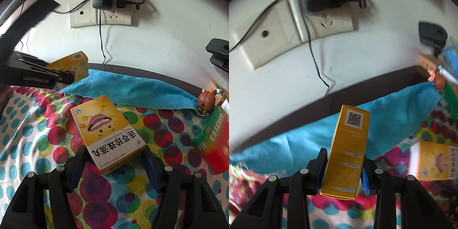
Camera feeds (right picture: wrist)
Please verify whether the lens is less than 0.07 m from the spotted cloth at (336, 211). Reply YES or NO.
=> NO
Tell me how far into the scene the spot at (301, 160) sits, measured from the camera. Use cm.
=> The spot at (301, 160) sits about 13.8 cm away.
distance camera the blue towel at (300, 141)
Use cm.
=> I'd say 15.6 cm.
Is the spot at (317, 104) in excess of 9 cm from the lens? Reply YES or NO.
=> YES
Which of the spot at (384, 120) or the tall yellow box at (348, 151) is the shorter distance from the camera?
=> The tall yellow box at (348, 151) is nearer.
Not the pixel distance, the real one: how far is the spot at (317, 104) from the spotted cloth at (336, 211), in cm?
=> Looks like 18.6 cm.
